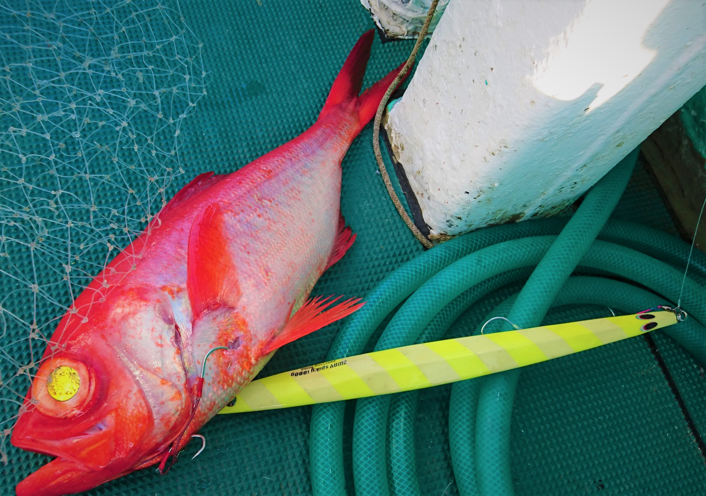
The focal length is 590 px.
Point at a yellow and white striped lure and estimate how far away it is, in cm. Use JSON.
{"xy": [437, 360], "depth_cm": 42.9}
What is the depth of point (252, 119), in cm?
53.3
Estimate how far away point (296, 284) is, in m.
0.428
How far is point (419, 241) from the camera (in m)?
0.511
